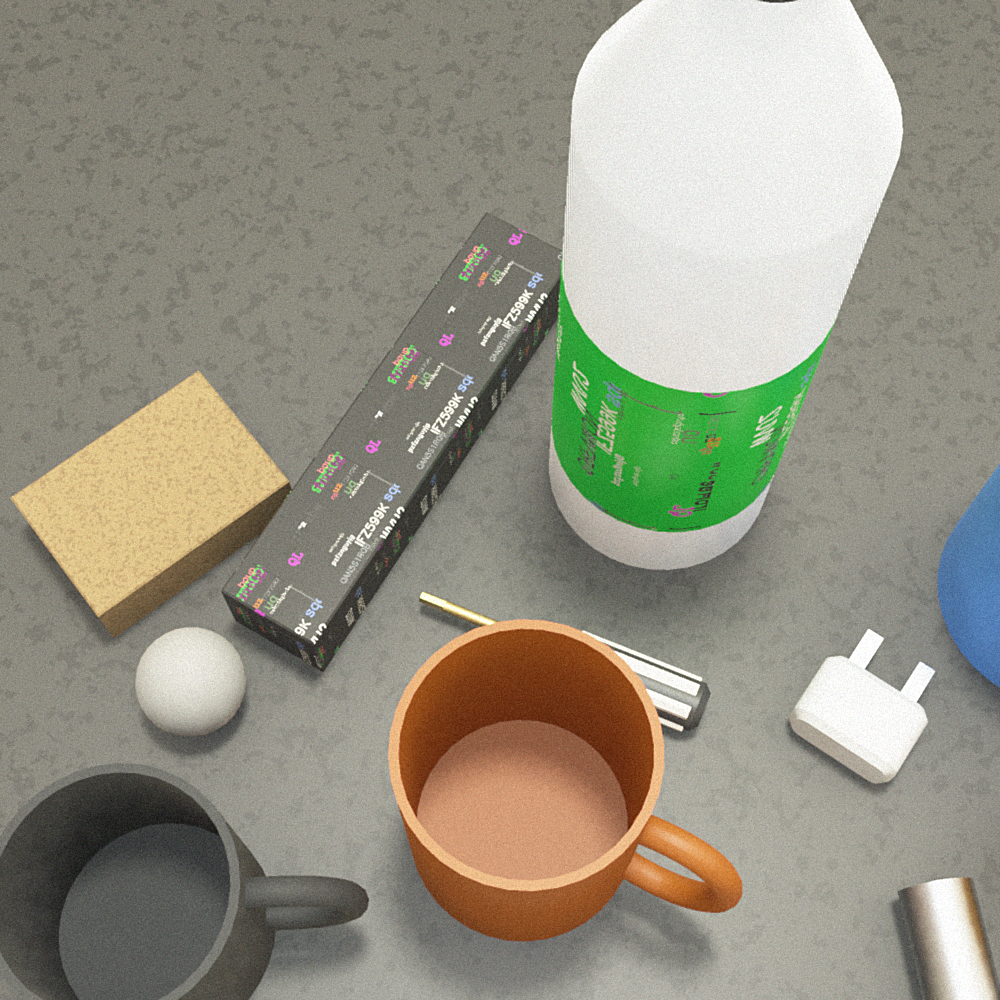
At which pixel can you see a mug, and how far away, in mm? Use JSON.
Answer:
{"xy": [144, 894], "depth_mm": 574}

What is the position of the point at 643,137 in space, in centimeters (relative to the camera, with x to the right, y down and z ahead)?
(3.6, -9.1, 40.2)

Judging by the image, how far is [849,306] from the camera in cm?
67.0

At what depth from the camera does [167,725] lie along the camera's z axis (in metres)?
0.575

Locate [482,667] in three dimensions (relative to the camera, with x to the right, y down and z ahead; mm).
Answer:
(-6, 55, 526)

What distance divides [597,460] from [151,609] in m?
0.187

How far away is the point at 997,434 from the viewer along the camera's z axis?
0.647m

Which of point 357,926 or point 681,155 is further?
point 357,926

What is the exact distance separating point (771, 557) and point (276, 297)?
23.2cm

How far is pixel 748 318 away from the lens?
1.445 ft

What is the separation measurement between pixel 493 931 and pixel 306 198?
321mm

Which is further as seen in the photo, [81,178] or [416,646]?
[81,178]

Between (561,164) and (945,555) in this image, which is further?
(561,164)

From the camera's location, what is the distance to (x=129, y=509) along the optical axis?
60.5cm

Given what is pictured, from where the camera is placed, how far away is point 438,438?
0.607 meters

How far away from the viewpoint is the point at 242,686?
58.4 centimetres

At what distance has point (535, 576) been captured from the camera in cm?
62.4

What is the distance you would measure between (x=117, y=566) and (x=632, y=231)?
268 mm
